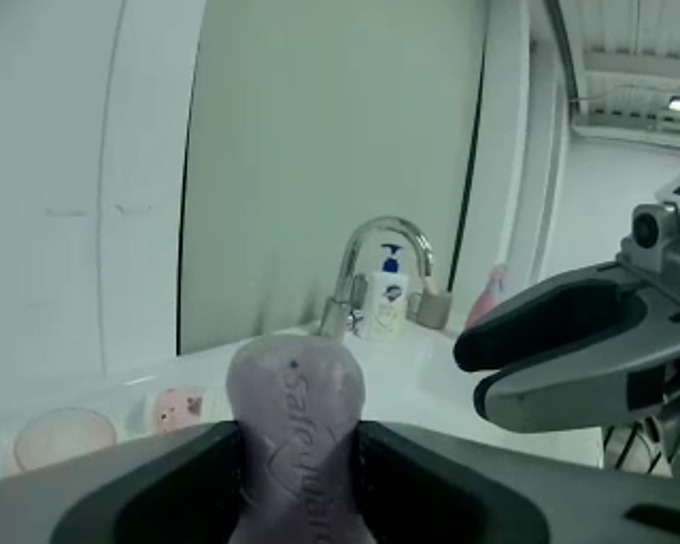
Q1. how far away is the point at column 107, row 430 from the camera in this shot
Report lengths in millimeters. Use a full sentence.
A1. The camera sees the point at column 107, row 430 at a depth of 196 millimetres.

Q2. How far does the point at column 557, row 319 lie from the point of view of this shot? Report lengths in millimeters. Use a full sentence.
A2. From where the picture was taken, the point at column 557, row 319 is about 168 millimetres away.

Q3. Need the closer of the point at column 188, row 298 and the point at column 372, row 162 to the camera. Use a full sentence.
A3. Looking at the point at column 188, row 298 and the point at column 372, row 162, what sits nearer the lens is the point at column 188, row 298.

